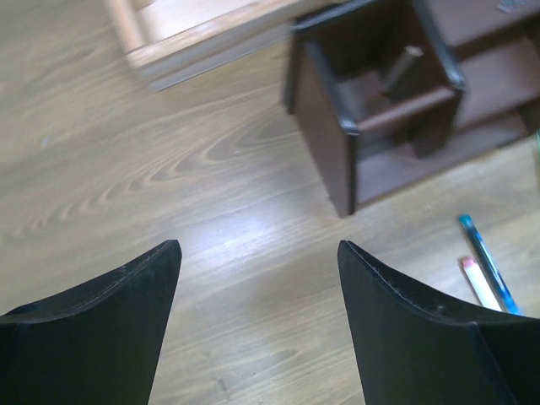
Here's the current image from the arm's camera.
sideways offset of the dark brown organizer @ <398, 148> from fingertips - Right 0.119 metres.
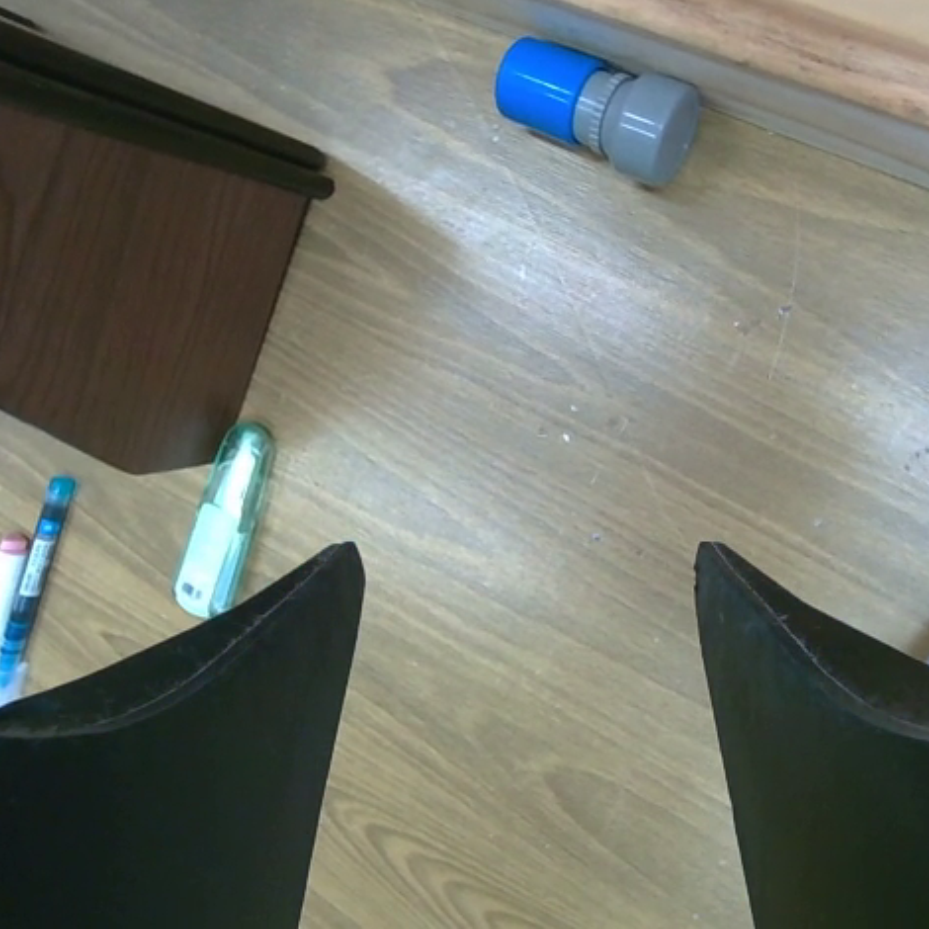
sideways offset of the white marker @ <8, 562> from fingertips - Left 0.255 metres.
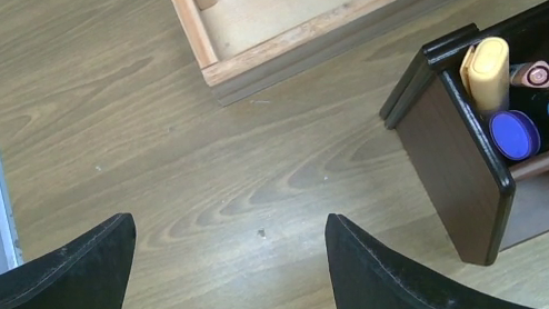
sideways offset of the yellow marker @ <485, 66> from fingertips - Right 0.120 metres.
